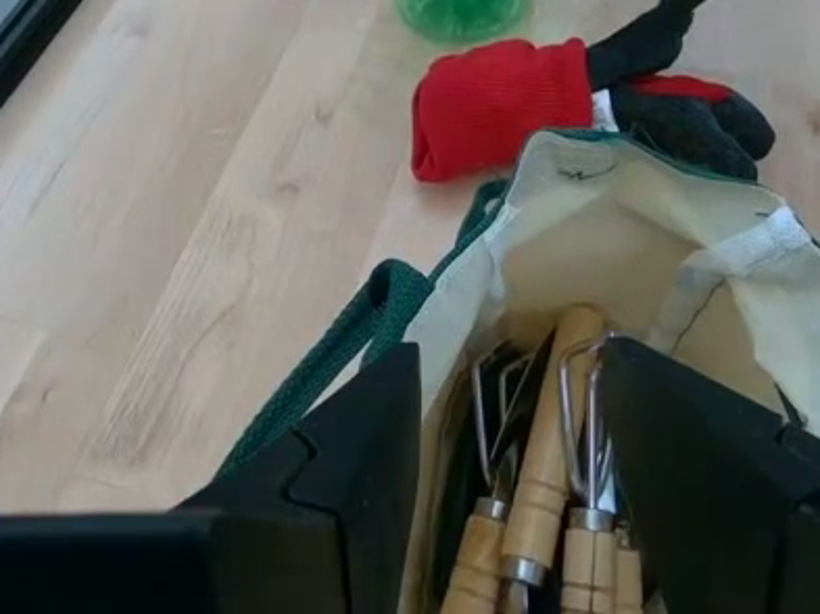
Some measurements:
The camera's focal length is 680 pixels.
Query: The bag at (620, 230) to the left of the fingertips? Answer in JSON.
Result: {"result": false}
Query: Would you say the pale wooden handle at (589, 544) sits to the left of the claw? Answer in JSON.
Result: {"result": false}
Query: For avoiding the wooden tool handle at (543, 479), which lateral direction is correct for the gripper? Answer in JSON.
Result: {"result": "left"}
